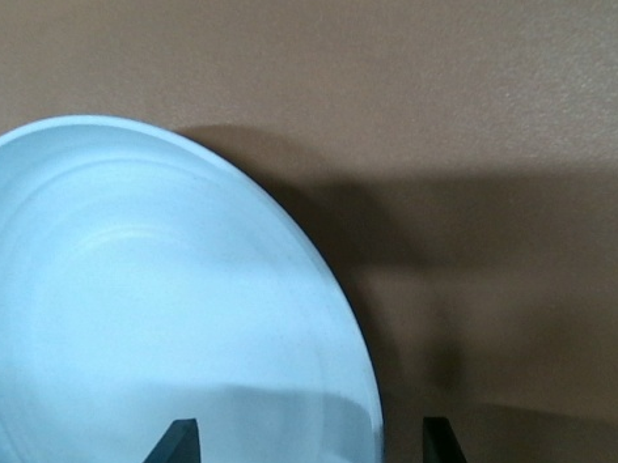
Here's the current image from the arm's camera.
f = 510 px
Does the blue plate near (131, 343) or point (409, 408) sit farther from the camera?
(a) the blue plate near (131, 343)
(b) point (409, 408)
Answer: a
Please tell me the depth of point (406, 69) as seen from the camera.
(a) 15.2 cm
(b) 7.6 cm
Answer: a
Seen from the camera, which is farther off, point (523, 258) or point (305, 400)?
(a) point (305, 400)
(b) point (523, 258)
Answer: a
Point (231, 386): less than 13 cm from camera?
(a) No
(b) Yes
Answer: a
Say the depth of point (262, 413).
(a) 18.6 cm
(b) 40.5 cm
Answer: a
What's the straight distance from the blue plate near (131, 343) over to point (262, 413)?
(a) 4.2 cm
(b) 2.9 cm
(c) 6.2 cm
Answer: c
Along the viewing direction, how far away is point (517, 245)?
(a) 5.9 cm
(b) 3.8 cm
(c) 9.3 cm
(d) 14.5 cm
Answer: d
